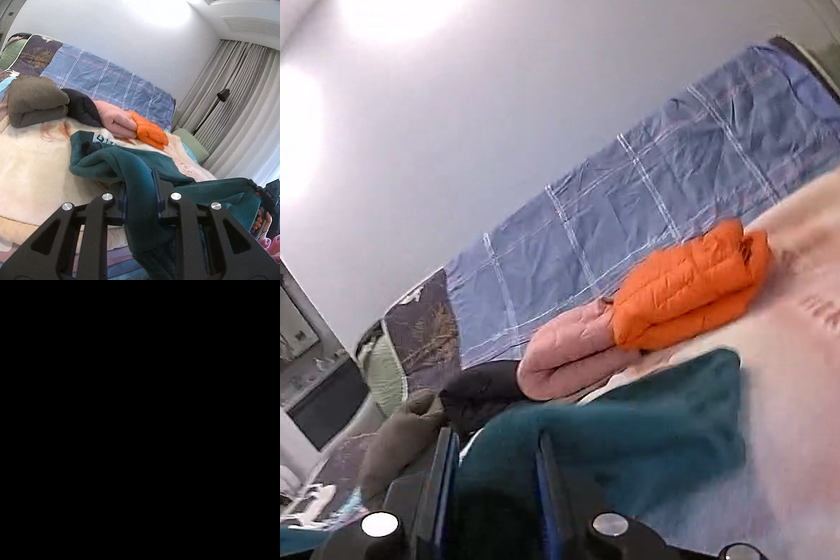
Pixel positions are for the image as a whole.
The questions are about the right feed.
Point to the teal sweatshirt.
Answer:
(646, 422)

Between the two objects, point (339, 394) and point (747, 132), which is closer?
point (747, 132)

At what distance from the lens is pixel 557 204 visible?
1.485m

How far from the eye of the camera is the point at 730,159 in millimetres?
1200

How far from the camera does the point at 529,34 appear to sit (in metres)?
1.454

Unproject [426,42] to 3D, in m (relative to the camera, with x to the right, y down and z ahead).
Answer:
(-0.502, -0.989, 1.538)

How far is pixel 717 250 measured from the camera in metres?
0.635

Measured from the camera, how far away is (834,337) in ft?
1.347

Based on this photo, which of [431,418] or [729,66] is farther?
[729,66]

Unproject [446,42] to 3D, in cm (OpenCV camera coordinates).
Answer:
(-41.8, -96.7, 152.5)

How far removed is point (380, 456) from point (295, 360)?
3.215m

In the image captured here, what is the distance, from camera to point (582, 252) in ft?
4.620

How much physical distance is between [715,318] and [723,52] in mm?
1196

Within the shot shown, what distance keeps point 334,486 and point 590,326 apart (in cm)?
98.1

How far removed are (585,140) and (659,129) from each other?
0.304 meters

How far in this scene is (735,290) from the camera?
59.2cm

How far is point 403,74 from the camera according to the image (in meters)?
1.606

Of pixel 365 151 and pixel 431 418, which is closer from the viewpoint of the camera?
pixel 431 418
